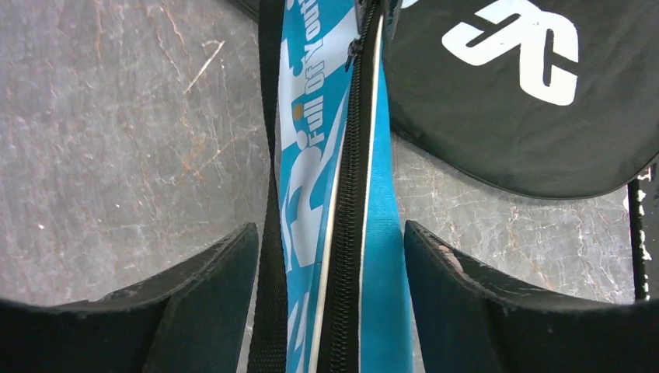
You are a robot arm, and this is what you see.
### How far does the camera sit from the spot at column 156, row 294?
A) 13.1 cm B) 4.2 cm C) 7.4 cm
C

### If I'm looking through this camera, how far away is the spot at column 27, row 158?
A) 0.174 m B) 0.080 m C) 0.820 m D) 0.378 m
D

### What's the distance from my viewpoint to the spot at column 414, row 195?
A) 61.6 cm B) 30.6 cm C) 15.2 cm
B

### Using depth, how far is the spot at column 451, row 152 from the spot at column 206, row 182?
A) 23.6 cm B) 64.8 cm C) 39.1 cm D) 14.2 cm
A

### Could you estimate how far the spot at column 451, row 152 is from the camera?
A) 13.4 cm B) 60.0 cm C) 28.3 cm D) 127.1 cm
C

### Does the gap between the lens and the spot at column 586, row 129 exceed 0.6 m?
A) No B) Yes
A

